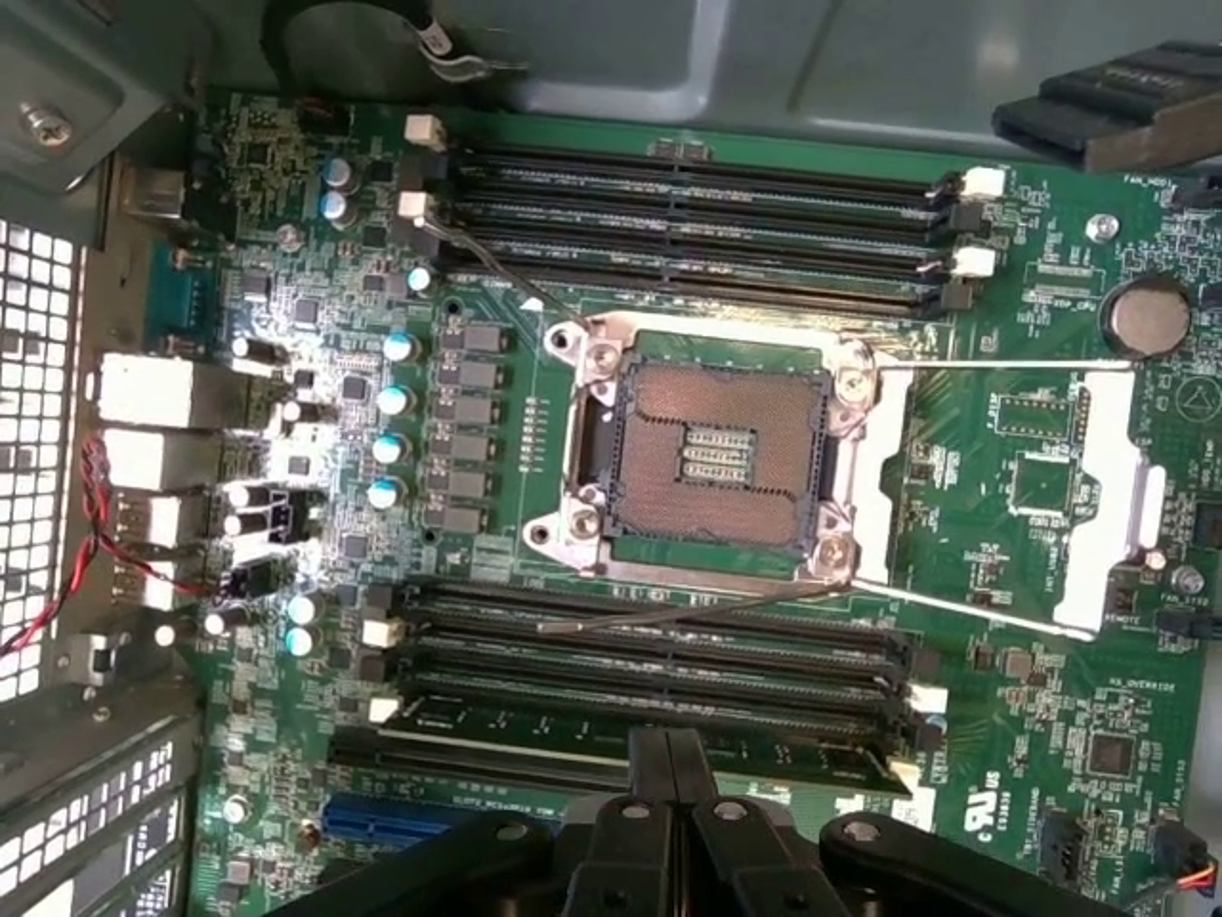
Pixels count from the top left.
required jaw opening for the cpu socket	2.3 inches
